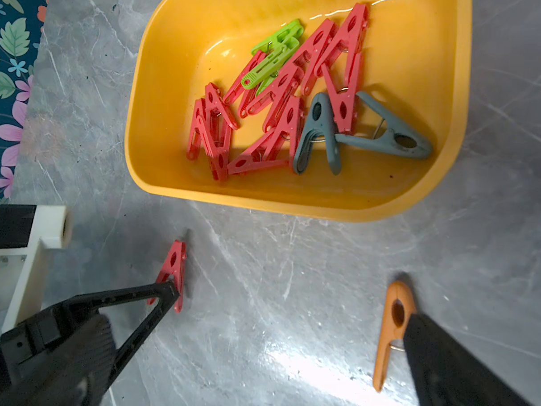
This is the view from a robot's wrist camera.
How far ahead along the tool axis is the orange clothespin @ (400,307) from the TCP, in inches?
2.4in
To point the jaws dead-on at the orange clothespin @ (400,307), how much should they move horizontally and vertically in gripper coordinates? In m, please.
0.089m to the right, then 0.065m down
